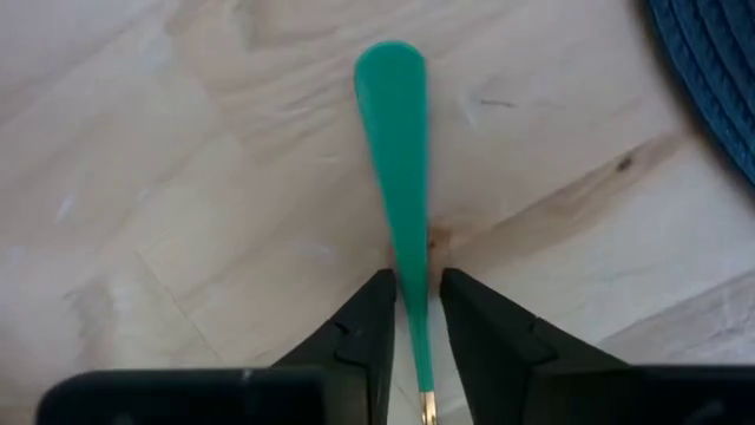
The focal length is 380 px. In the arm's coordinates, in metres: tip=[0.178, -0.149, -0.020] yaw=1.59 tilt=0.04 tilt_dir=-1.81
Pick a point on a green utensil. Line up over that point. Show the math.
Green utensil: pixel (393, 141)
Going straight down, the gripper lands at: (416, 282)
Error right in the picture ≈ -0.006 m
Error up in the picture ≈ 0.040 m
Picture right, in the arm's axes = (cos(yaw), sin(yaw)) = (cos(1.59), sin(1.59)) = (-0.019, 1.000)
Picture up, in the arm's axes = (-sin(yaw), cos(yaw)) = (-1.000, -0.019)
Move = error right · picture right + error up · picture up = -0.006 · (-0.019, 1.000) + 0.040 · (-1.000, -0.019) = (-0.040, -0.007) m
New position = tip + move = (0.178, -0.149) + (-0.040, -0.007) = (0.138, -0.156) m
Distance to move = √((-0.040)² + (-0.007)²) = 0.041 m
Lined up before the move (within 0.02 m)? 0.041 ≥ 0.02, so no
